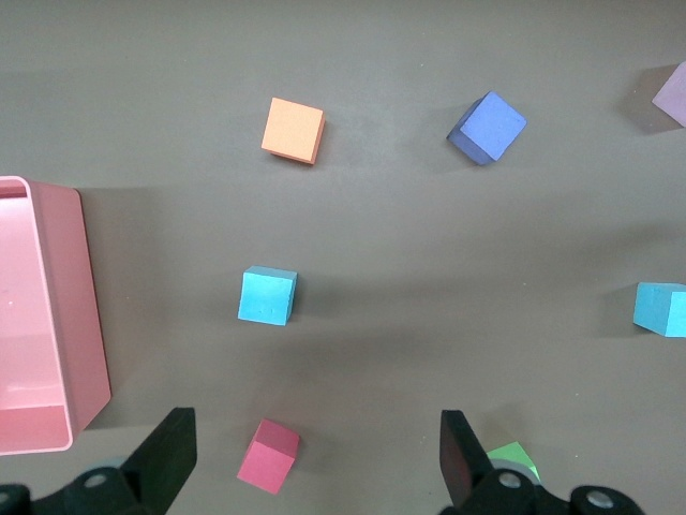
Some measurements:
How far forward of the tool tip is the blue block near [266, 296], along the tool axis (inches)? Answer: 13.8
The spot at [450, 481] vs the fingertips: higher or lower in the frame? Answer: lower
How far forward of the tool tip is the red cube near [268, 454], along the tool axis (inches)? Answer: 14.3
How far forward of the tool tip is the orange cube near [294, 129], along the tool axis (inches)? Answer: 13.3
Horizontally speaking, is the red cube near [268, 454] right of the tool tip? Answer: no
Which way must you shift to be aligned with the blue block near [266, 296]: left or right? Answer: left
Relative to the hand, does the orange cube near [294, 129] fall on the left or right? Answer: left
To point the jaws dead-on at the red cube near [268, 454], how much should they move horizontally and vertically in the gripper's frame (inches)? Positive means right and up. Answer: (-3.7, -8.8)
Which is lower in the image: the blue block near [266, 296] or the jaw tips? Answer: the jaw tips
